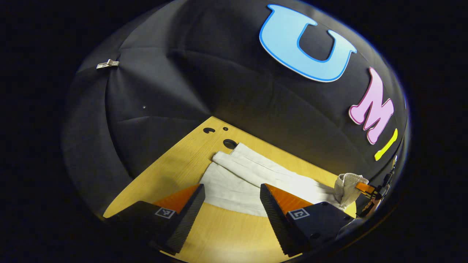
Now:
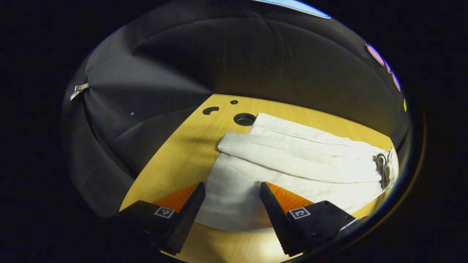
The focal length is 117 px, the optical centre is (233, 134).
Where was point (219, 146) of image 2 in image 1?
[213, 157]
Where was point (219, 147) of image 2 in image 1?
[213, 158]
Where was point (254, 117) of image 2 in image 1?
[236, 144]
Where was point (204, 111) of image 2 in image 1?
[204, 130]
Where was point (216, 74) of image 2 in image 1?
[222, 105]
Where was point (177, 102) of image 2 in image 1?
[183, 112]
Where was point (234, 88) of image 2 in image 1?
[227, 116]
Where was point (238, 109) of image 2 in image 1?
[227, 135]
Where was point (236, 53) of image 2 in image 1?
[243, 98]
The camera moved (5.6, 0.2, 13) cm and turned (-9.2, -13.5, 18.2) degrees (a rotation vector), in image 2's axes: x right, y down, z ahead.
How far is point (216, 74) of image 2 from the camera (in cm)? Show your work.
In image 1: (222, 105)
Lens distortion: too large to triangulate
Depth by eye ≈ 28.9 cm
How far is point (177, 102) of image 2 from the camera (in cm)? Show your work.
In image 1: (183, 112)
Lens distortion: too large to triangulate
Depth by eye ≈ 35.9 cm
